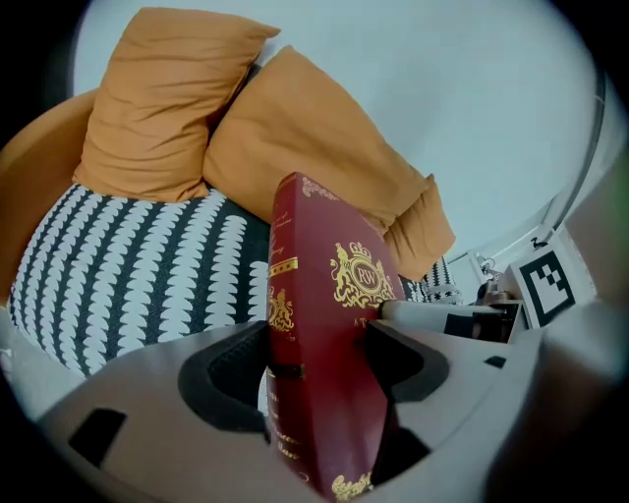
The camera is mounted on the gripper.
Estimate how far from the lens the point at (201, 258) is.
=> The depth is 21.6 cm.
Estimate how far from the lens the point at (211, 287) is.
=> The depth is 20.6 cm.
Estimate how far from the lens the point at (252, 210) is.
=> The depth is 30.7 cm.
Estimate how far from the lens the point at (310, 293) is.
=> The depth is 8.0 cm.
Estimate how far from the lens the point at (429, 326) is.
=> The depth is 9.3 cm.
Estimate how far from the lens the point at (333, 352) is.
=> The depth is 7.2 cm.
